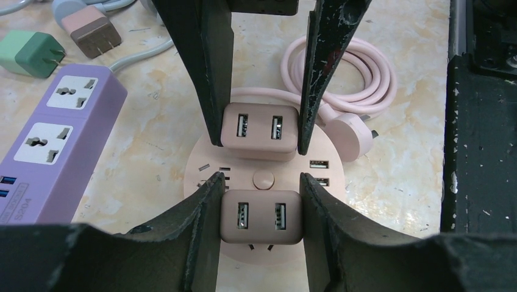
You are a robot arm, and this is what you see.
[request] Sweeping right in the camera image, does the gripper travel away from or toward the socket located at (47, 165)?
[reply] away from
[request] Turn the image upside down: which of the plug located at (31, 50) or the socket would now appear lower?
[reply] the plug
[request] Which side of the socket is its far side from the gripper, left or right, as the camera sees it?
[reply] left
